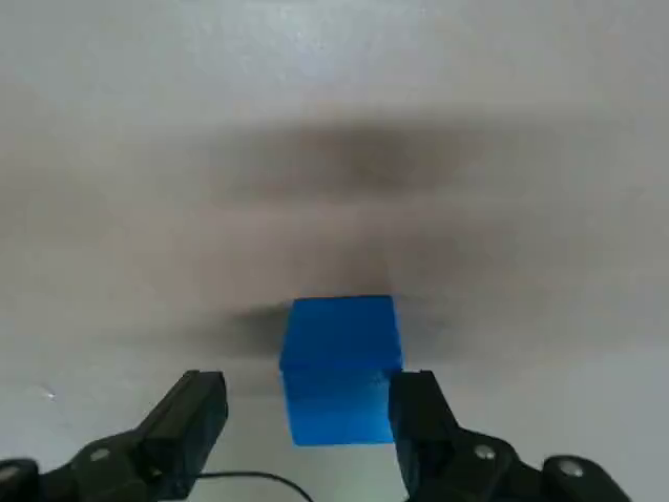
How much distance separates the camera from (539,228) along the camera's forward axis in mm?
182

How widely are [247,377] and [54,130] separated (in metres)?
0.150

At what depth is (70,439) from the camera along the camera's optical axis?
25.2 centimetres

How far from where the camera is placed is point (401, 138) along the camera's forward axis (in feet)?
0.551

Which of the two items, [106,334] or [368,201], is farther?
[106,334]

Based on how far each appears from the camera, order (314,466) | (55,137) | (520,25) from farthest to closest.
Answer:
1. (314,466)
2. (55,137)
3. (520,25)

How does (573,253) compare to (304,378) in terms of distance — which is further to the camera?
(573,253)

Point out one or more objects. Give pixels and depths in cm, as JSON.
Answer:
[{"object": "small solid dark-blue cube", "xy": [341, 367], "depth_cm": 15.6}]

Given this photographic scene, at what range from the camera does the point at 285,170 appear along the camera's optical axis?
0.576 feet

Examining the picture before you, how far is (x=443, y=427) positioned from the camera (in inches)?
4.20

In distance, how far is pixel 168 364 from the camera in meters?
0.224

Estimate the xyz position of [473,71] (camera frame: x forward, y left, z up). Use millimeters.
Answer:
(157, -54, 69)

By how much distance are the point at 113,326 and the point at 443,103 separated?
195mm

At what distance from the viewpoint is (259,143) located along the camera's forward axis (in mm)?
171

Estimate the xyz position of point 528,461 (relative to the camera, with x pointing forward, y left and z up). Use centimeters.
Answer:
(24.6, -12.0, -13.0)

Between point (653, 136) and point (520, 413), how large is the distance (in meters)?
0.157

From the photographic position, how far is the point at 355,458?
0.251 meters

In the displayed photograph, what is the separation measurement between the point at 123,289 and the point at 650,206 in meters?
0.250
